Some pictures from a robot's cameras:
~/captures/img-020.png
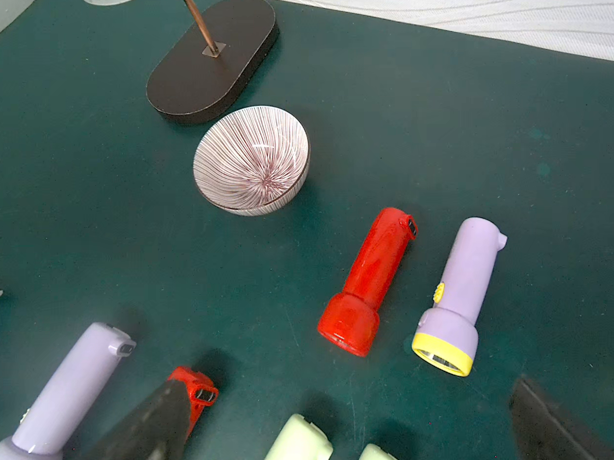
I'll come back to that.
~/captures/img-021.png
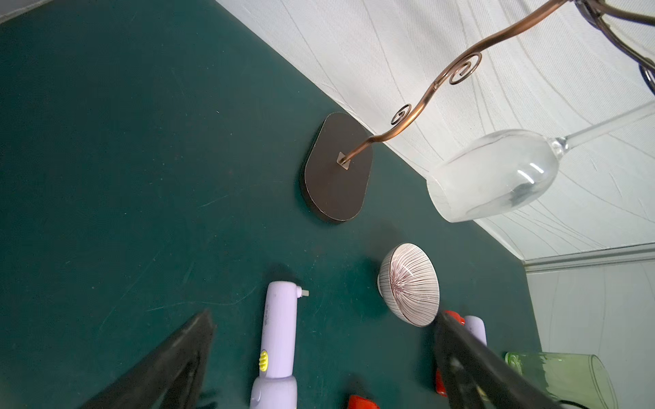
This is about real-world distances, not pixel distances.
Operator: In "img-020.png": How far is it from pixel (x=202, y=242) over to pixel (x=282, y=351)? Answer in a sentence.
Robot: I'd say 138 mm.
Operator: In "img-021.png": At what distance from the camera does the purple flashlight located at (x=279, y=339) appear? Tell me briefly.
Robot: Close to 239 mm.
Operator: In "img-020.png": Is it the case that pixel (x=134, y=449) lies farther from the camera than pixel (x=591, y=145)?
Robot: Nope
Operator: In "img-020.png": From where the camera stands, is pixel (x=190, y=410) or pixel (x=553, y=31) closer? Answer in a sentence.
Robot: Pixel (x=190, y=410) is in front.
